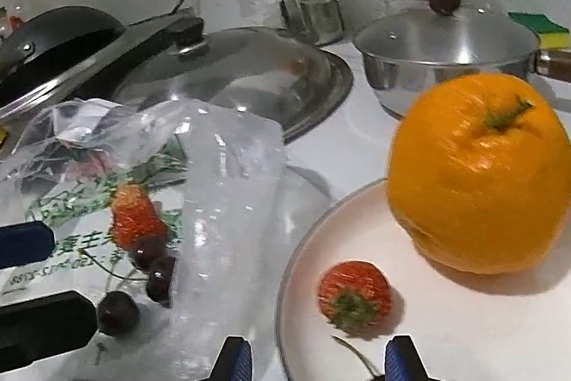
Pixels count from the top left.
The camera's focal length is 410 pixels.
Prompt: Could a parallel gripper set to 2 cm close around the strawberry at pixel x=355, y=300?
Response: Nope

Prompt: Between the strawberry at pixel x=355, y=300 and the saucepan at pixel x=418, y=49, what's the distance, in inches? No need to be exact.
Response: It comes to 10 in.

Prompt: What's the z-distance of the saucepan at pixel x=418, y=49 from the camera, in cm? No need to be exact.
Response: Its depth is about 33 cm.

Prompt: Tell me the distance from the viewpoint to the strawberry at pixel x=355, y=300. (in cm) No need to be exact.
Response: The strawberry at pixel x=355, y=300 sits about 18 cm away.

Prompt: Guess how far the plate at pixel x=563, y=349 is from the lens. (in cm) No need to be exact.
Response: Estimated at 16 cm.

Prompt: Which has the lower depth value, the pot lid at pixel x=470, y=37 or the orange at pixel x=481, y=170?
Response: It's the orange.

